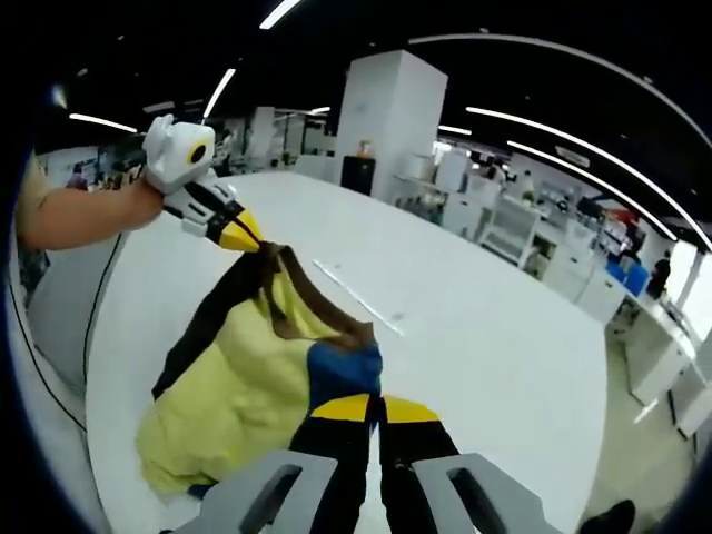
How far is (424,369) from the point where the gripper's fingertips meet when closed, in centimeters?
22.6

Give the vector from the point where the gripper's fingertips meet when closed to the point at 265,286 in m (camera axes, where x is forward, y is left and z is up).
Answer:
(0.100, 0.117, 0.053)

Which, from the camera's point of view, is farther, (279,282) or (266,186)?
(266,186)

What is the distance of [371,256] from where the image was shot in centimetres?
60.9

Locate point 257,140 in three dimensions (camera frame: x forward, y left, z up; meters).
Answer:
(4.509, 2.687, 3.511)

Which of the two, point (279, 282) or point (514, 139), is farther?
point (514, 139)

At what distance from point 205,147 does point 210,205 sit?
0.070 metres

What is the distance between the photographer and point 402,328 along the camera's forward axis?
398 mm

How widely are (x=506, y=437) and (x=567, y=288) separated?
195.2 cm

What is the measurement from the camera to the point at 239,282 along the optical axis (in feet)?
0.788

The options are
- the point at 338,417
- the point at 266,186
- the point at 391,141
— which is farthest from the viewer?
the point at 391,141

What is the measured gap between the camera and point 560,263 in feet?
4.880

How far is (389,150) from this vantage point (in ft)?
8.169

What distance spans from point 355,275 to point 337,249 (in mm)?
129

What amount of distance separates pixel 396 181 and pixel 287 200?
2.114 metres

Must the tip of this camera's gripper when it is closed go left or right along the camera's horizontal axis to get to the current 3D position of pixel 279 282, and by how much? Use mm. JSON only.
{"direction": "left", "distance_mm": 96}

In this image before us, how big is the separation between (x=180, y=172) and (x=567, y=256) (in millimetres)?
2240

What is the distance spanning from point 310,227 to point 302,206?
9.90 inches

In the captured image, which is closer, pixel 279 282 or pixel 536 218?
pixel 279 282

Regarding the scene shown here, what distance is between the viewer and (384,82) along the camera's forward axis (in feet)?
6.974

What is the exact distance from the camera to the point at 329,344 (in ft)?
0.562

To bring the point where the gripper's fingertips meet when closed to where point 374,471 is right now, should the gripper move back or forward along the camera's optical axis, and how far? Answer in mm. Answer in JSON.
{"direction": "forward", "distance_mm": 67}

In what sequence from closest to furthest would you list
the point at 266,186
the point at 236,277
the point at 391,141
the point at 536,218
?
the point at 236,277, the point at 266,186, the point at 536,218, the point at 391,141

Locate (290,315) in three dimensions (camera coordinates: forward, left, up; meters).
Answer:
(0.204, 0.069, -0.028)

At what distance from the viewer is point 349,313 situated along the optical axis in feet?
1.351

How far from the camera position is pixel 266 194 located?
1043mm

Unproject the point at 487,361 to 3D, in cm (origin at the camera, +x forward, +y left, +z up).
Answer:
(35.4, -20.7, -13.2)
